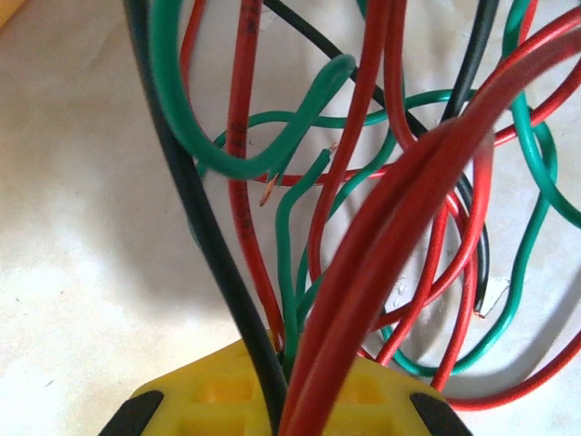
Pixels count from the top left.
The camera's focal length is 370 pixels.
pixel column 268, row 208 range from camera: 110 millimetres
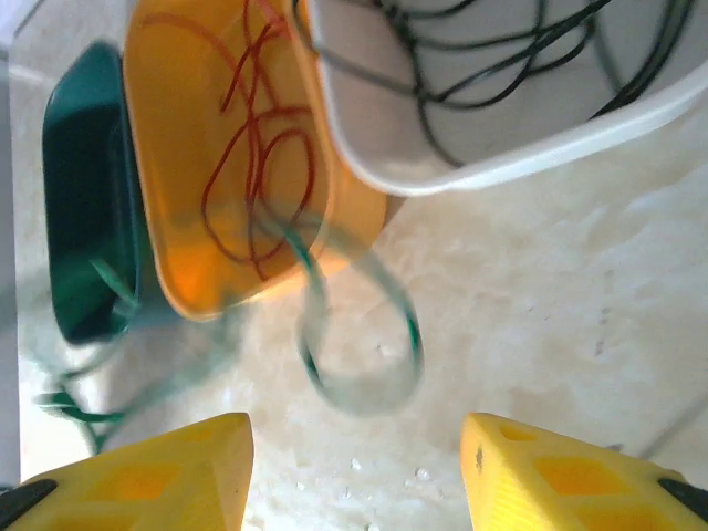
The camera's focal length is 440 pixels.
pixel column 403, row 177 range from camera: 186 millimetres
